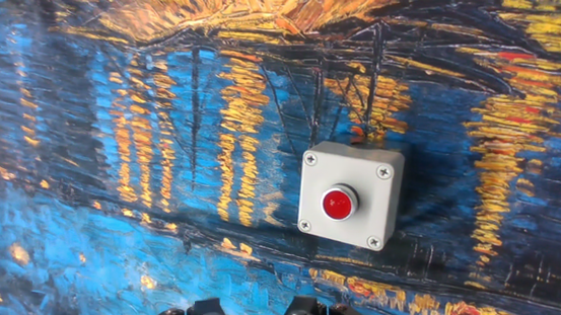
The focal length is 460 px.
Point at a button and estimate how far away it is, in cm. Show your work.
Location: (339, 202)
Edges: (327, 215), (351, 190)
Size in the image = √((351 − 327)² + (215 − 190)²) = 35 px
Real size ≈ 2.8 cm
Distance from the camera = focal length × real size / size in the image = 460 × 2.8 / 35 = 36.8 cm
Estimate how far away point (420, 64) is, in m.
0.398
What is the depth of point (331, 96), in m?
0.442
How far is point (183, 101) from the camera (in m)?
0.524
